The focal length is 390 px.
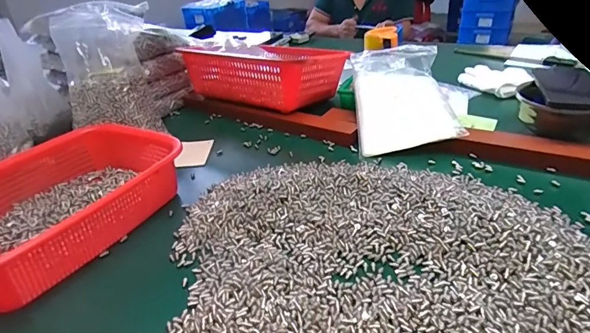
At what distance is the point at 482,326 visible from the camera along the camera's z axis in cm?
31.8

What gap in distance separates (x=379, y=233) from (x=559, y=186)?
0.249 metres

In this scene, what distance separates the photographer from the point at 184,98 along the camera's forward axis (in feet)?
2.740

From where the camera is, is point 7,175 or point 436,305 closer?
point 436,305

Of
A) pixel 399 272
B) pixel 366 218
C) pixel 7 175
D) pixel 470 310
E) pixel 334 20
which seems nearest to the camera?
pixel 470 310

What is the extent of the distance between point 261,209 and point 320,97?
0.349 metres

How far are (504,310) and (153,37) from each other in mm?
731

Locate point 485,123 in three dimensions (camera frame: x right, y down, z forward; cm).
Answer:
(32.0, -7.2, 65.3)

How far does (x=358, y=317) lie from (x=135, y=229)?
295 mm

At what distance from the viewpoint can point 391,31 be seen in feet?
3.308

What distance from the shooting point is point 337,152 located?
62.0 centimetres

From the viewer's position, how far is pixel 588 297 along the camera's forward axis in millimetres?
327

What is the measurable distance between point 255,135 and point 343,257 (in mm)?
358

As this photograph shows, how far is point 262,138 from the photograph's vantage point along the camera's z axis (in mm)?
674

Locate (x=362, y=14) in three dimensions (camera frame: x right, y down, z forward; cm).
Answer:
(32.5, -73.7, 188.1)

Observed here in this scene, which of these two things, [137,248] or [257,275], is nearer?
[257,275]

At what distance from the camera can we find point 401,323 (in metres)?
0.330

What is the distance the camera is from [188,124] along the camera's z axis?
0.824m

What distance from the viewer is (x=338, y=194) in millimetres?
494

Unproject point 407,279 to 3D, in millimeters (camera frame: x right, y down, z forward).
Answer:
(109, 108, 374)

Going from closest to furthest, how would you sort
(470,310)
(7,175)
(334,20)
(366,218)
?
(470,310) < (366,218) < (7,175) < (334,20)

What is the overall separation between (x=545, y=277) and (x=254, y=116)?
532 mm

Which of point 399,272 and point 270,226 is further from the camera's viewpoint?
point 270,226
